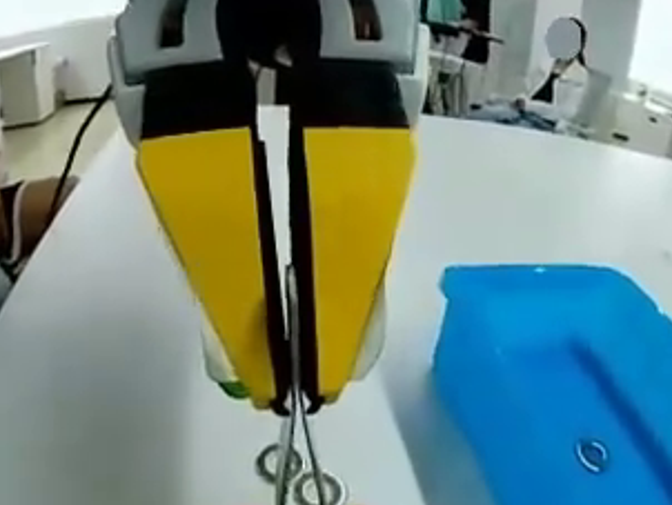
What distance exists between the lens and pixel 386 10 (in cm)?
10.8

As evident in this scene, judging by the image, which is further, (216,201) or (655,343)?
(655,343)

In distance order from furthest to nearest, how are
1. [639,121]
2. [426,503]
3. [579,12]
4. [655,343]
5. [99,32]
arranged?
[99,32], [579,12], [639,121], [655,343], [426,503]

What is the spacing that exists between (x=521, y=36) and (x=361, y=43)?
15.701 ft

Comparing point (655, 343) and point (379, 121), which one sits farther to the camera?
point (655, 343)

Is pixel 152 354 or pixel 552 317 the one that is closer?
pixel 152 354

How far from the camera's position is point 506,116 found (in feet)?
7.110

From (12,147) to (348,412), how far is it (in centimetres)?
367.8

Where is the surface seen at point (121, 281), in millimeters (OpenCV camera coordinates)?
(-130, 15, 266)

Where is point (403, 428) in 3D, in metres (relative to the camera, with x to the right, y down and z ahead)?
(0.030, 0.076, 0.193)

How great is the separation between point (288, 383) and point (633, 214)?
56.3 cm

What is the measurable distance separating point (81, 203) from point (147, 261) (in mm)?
127

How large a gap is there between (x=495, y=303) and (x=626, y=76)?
15.326ft

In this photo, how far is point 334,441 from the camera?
0.601 feet

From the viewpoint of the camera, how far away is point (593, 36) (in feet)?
11.160

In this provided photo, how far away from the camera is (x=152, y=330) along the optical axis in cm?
23.1

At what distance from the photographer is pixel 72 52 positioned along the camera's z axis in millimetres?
3623

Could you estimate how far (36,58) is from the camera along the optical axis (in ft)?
10.230

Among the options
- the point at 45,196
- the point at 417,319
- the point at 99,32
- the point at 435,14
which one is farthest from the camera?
the point at 99,32

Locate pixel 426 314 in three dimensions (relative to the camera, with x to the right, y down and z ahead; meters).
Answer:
(0.053, 0.036, 0.269)

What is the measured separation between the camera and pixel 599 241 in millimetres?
400

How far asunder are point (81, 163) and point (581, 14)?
4.018m

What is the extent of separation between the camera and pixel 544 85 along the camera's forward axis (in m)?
2.221
